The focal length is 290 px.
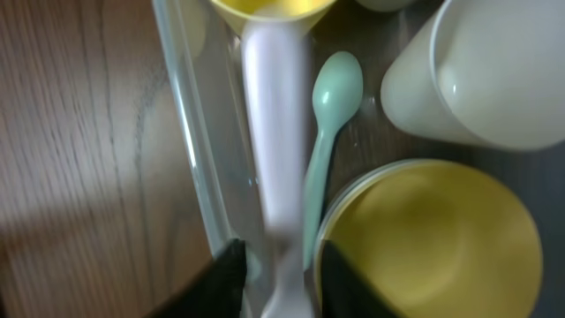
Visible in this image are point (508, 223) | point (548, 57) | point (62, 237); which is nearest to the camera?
point (548, 57)

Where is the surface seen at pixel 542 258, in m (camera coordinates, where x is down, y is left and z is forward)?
(0.078, -0.204, 0.221)

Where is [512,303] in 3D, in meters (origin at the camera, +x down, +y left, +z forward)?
(0.081, -0.130, 0.159)

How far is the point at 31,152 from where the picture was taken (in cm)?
20.7

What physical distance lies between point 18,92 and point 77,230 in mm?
108

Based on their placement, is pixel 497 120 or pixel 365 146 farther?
pixel 365 146

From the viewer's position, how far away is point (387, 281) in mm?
203

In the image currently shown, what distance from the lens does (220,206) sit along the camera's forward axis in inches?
8.36

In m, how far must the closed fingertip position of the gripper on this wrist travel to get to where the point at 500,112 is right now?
0.119

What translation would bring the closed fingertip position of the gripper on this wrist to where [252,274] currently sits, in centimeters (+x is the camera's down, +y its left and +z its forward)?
(5.2, 2.0, 11.8)

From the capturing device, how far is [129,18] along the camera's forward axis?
0.655 feet

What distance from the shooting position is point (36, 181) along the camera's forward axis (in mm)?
209

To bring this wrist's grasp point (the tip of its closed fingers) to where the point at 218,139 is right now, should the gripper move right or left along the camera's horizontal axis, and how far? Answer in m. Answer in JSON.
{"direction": "left", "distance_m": 0.044}

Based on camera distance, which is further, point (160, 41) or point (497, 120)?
point (160, 41)

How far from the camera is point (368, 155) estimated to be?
210 millimetres

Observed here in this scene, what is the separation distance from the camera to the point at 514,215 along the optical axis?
15.4 centimetres

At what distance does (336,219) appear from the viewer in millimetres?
155

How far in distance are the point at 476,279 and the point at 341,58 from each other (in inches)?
6.62

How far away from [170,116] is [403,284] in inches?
8.09

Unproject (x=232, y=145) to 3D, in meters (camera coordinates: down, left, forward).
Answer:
(-0.009, 0.034, 0.208)

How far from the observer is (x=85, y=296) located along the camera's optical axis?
21.8 cm

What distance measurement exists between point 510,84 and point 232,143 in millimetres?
161

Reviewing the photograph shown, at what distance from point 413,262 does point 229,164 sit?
0.148 metres

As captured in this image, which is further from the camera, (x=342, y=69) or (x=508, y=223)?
(x=342, y=69)

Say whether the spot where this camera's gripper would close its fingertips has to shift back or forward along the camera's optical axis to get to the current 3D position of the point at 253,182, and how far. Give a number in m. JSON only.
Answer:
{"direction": "forward", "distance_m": 0.116}

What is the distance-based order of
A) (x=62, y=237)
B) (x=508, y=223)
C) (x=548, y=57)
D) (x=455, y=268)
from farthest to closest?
1. (x=62, y=237)
2. (x=455, y=268)
3. (x=508, y=223)
4. (x=548, y=57)

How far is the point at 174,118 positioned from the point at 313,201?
11.6 cm
